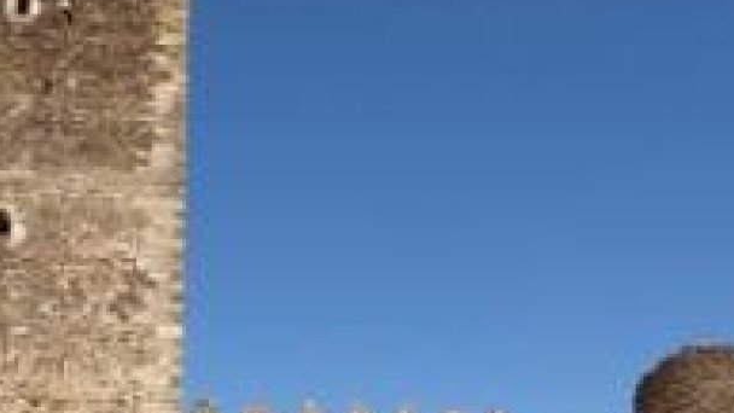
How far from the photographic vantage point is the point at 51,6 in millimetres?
16862

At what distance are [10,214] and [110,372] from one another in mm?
1786

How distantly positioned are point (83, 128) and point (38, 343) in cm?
223

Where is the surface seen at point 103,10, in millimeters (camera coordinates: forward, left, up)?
(17006, 2638, 1962)

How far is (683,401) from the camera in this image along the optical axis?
18240 mm

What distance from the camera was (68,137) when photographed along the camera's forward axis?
16369mm

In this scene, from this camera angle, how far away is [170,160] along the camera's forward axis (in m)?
16.6

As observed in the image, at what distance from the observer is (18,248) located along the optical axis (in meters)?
15.9

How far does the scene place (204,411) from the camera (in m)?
17.8

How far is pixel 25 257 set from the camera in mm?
15852

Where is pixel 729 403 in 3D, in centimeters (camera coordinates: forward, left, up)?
(1787, -382, -208)

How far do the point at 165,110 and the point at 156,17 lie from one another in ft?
3.36

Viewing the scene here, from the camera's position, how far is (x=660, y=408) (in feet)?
60.8

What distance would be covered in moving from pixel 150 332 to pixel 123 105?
2.33 metres

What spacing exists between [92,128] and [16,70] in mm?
928

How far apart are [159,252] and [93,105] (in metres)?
1.63

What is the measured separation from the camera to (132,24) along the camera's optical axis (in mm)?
17021

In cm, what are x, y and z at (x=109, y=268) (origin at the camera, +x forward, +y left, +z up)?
(1604, 244, -59)
